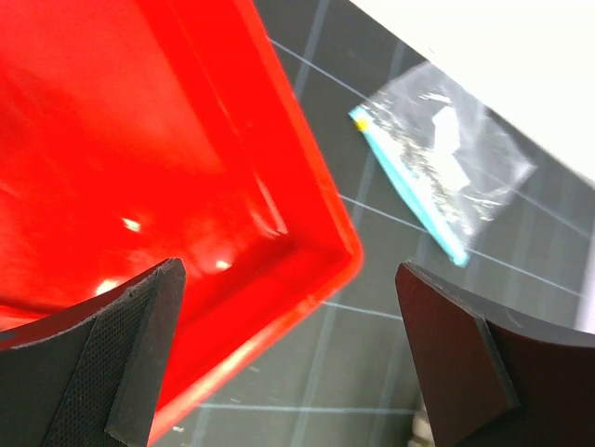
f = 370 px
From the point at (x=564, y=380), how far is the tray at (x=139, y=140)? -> Looks like 28.2 centimetres.
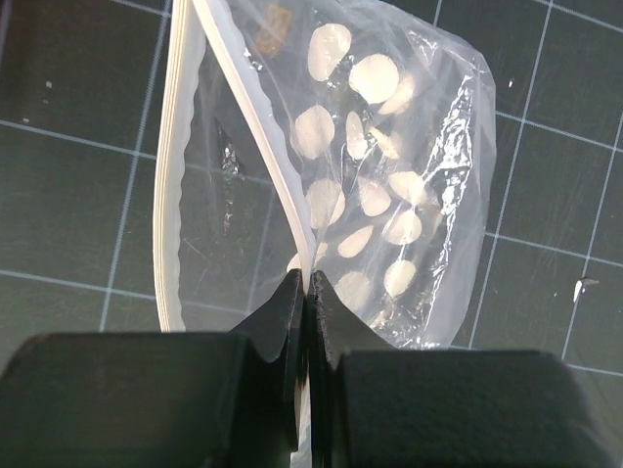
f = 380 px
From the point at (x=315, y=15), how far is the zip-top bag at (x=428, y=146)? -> Looks like 13.7 centimetres.
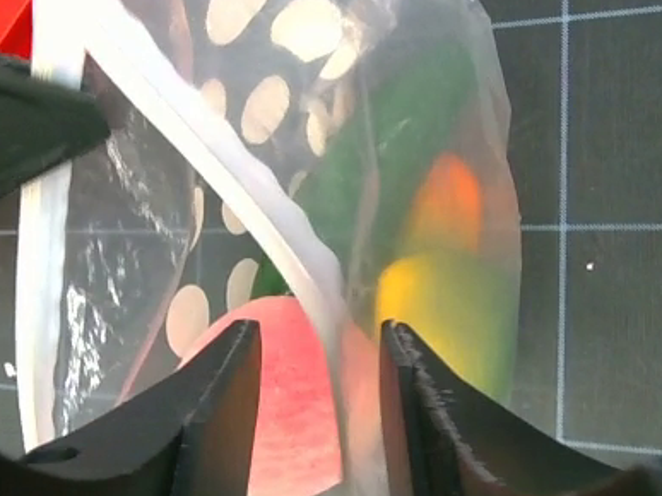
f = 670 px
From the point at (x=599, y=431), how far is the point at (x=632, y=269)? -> Looks like 8.2 centimetres.
